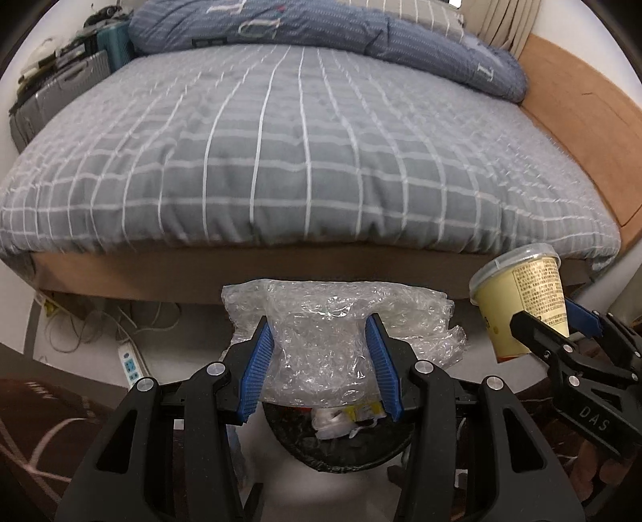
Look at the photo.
Where in the image can you see a bed?

(305, 161)

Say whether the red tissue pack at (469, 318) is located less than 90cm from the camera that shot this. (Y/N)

I don't see a red tissue pack.

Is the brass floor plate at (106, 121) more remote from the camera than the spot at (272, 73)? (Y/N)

I can't answer that: there isn't a brass floor plate in the photo.

What's the distance from my viewpoint to the spot at (455, 176), in centimetres? Reply in plain English.

23.3cm or so.

Do you have the white power strip in sight? (Y/N)

Y

